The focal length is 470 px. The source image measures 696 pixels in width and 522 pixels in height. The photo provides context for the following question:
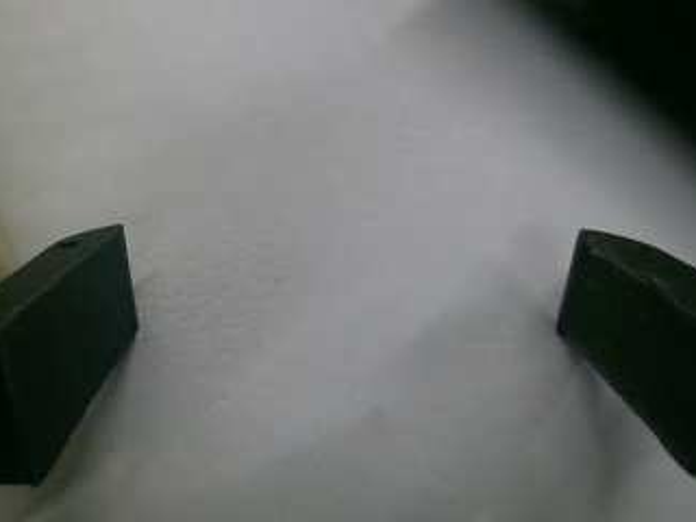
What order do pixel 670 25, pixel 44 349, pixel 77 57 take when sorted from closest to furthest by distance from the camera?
pixel 44 349, pixel 77 57, pixel 670 25

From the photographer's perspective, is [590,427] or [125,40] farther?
[125,40]

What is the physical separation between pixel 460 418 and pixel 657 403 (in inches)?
1.31

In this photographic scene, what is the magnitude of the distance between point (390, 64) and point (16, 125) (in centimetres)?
9.9

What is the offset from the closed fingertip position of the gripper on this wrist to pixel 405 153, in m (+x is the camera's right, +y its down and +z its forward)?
(0.012, -0.029, 0.008)

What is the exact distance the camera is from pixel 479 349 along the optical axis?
99 millimetres

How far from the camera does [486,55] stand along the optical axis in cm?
13.7

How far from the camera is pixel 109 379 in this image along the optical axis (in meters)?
0.090

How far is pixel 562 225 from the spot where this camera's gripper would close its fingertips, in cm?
4.9

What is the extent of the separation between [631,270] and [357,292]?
5.0 centimetres

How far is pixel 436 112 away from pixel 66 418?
0.108 meters

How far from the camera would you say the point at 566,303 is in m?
0.097

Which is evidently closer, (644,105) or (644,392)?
(644,392)

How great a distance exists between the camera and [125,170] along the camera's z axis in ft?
0.362

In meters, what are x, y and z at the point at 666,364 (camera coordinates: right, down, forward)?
(0.045, 0.015, 0.070)

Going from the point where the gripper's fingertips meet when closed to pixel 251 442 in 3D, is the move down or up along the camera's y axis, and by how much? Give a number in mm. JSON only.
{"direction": "down", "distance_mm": 32}

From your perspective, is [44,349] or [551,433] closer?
[44,349]

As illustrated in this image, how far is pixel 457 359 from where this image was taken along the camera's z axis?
9.8cm

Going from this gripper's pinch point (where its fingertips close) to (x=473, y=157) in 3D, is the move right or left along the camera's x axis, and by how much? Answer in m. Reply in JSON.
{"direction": "right", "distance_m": 0.029}

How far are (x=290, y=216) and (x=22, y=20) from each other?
100 millimetres

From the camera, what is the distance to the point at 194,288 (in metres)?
0.099

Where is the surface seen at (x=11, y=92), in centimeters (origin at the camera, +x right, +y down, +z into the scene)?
(-8.8, -4.4, 11.7)

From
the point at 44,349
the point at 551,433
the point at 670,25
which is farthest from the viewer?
the point at 670,25

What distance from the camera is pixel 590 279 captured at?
0.276ft

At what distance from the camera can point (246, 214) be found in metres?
0.108

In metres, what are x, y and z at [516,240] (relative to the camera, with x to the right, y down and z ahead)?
(0.039, -0.005, 0.111)

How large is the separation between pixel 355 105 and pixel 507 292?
0.201 feet
